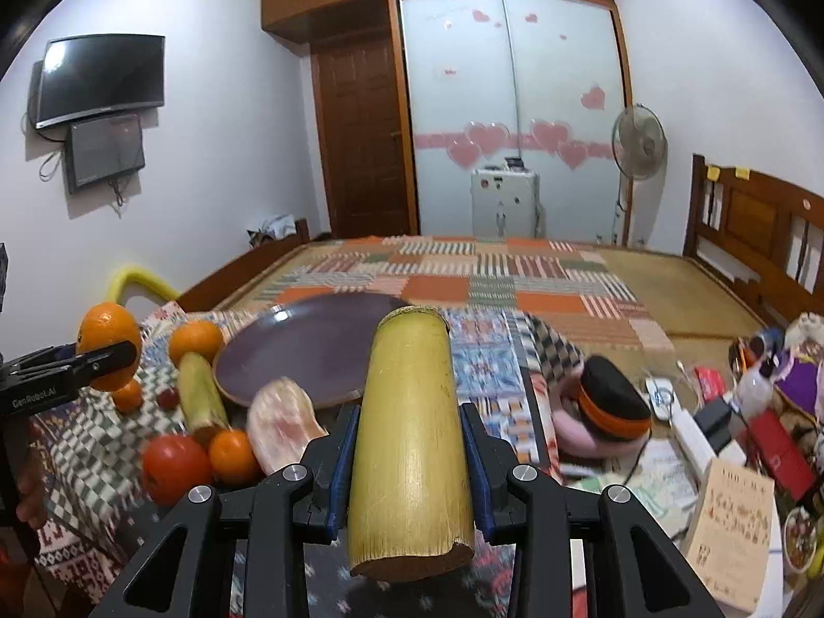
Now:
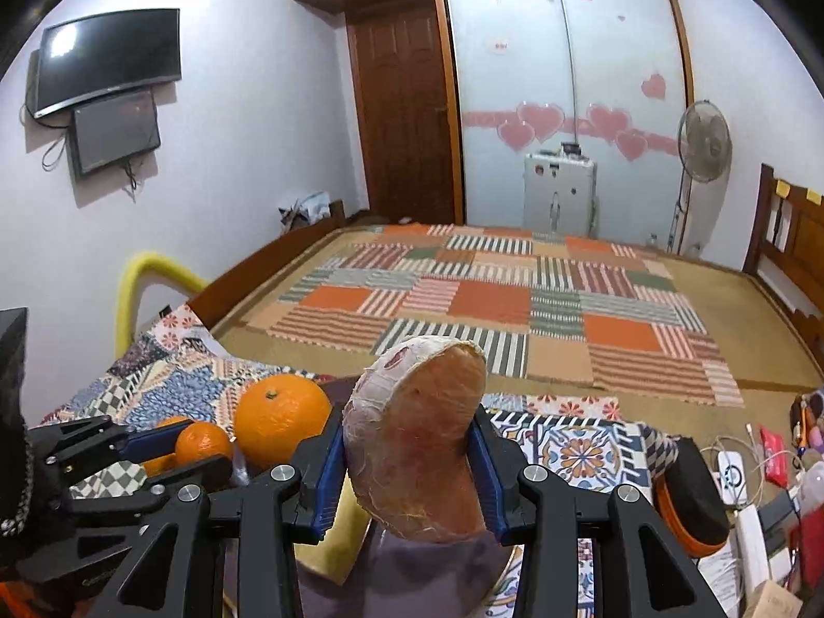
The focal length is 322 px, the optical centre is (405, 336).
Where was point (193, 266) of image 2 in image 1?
[169, 280]
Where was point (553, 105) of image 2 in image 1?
[499, 123]
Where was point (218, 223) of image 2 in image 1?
[193, 241]
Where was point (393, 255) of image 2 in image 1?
[352, 261]
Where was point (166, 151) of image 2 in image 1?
[148, 172]
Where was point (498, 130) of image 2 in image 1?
[448, 150]
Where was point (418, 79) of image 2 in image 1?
[375, 106]
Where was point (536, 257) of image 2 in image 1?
[478, 254]
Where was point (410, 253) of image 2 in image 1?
[367, 259]
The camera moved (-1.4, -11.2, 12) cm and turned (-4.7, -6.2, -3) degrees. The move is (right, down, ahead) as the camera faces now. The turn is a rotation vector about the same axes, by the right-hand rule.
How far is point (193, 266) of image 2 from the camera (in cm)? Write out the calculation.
In image 1: (169, 280)
Lens distortion: too large to triangulate
Estimated depth ≈ 122.9 cm
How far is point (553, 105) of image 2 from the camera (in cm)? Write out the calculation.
In image 1: (499, 123)
Lens distortion: too large to triangulate
Estimated depth ≈ 133.0 cm
